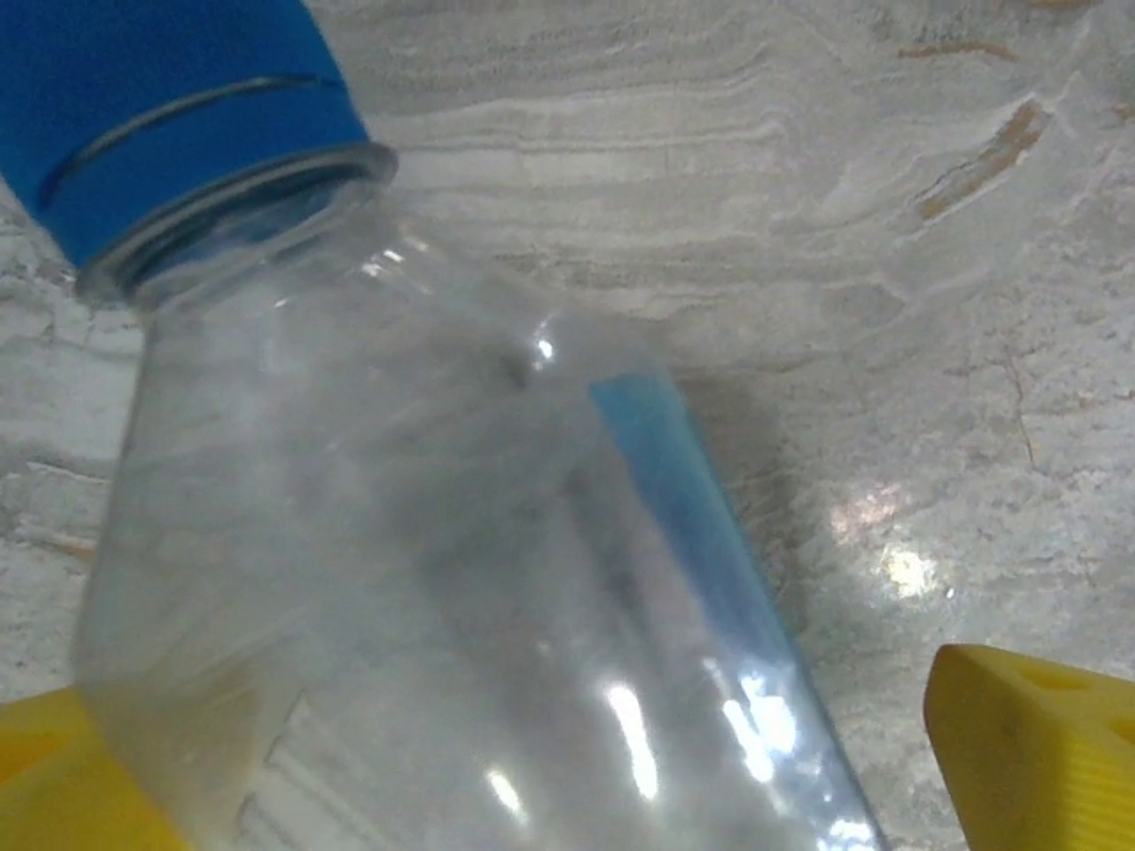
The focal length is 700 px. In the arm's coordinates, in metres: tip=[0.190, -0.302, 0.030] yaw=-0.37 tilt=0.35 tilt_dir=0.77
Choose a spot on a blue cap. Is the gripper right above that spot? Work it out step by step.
Blue cap: at (139, 101)
Going straight down, the gripper lands at: (573, 648)
Offset right in the image ≈ -0.048 m
Offset up in the image ≈ 0.071 m
Image right, in the arm's axes = (cos(yaw), sin(yaw)) = (cos(-0.37), sin(-0.37)) = (0.932, -0.362)
Image up, in the arm's axes = (-sin(yaw), cos(yaw)) = (0.362, 0.932)
Move = offset right × image right + offset up × image up = -0.048 × (0.932, -0.362) + 0.071 × (0.362, 0.932) = (-0.019, 0.084) m
Goal = tip + move = (0.190, -0.302) + (-0.019, 0.084) = (0.171, -0.218) m
Distance to move = √((-0.019)² + 0.084²) = 0.086 m
Lined up (within 0.02 m)? 0.086 ≥ 0.02, so no
